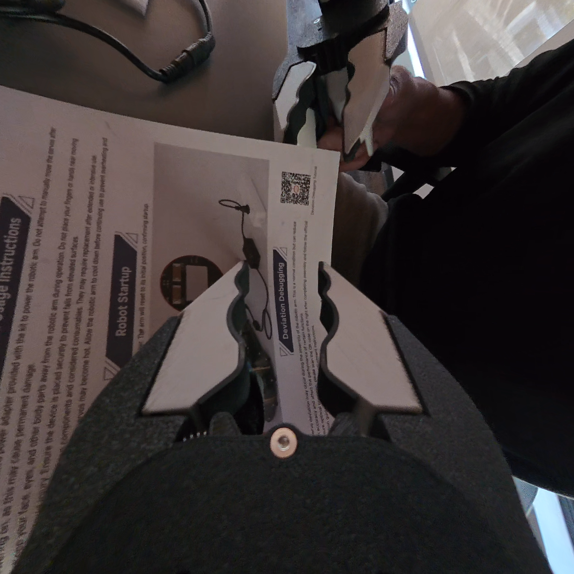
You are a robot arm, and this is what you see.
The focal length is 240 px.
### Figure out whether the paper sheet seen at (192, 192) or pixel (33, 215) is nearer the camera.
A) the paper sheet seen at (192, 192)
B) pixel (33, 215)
B

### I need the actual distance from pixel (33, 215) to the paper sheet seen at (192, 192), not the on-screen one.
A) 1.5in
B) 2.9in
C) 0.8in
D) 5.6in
B

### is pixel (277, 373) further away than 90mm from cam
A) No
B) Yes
B

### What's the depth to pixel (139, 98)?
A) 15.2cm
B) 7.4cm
A

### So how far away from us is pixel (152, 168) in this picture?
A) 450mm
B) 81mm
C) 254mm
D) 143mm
D

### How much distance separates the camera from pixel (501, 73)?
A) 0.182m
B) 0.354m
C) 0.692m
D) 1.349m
D

